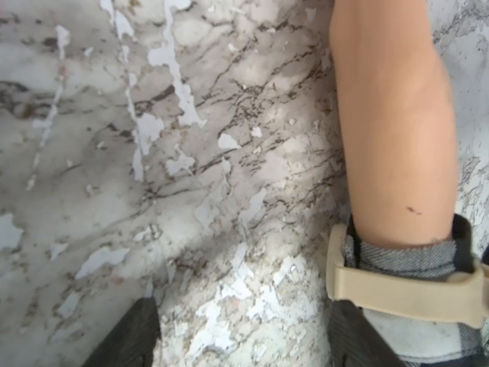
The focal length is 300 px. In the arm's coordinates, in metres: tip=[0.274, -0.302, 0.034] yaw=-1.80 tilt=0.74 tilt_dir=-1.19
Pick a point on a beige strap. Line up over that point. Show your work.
Beige strap: pixel (465, 298)
Going straight down, the gripper lands at: (208, 283)
Offset right in the image ≈ 0.081 m
Offset up in the image ≈ -0.007 m
Image right, in the arm's axes = (cos(yaw), sin(yaw)) = (cos(-1.80), sin(-1.80)) = (-0.227, -0.974)
Image up, in the arm's axes = (-sin(yaw), cos(yaw)) = (0.974, -0.227)
Move = offset right × image right + offset up × image up = 0.081 × (-0.227, -0.974) + (-0.007) × (0.974, -0.227) = (-0.025, -0.077) m
Target = tip + move = (0.274, -0.302) + (-0.025, -0.077) = (0.249, -0.379) m
Distance to move = √((-0.025)² + (-0.077)²) = 0.081 m
Lined up before the move (within 0.02 m)? 0.081 ≥ 0.02, so no
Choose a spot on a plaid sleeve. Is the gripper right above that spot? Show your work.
Plaid sleeve: pixel (438, 348)
Going straight down, the gripper lands at: (208, 283)
Offset right in the image ≈ 0.079 m
Offset up in the image ≈ -0.030 m
Image right, in the arm's axes = (cos(yaw), sin(yaw)) = (cos(-1.80), sin(-1.80)) = (-0.227, -0.974)
Image up, in the arm's axes = (-sin(yaw), cos(yaw)) = (0.974, -0.227)
Move = offset right × image right + offset up × image up = 0.079 × (-0.227, -0.974) + (-0.030) × (0.974, -0.227) = (-0.047, -0.070) m
Target = tip + move = (0.274, -0.302) + (-0.047, -0.070) = (0.227, -0.372) m
Distance to move = √((-0.047)² + (-0.070)²) = 0.084 m
Lined up (within 0.02 m)? 0.084 ≥ 0.02, so no
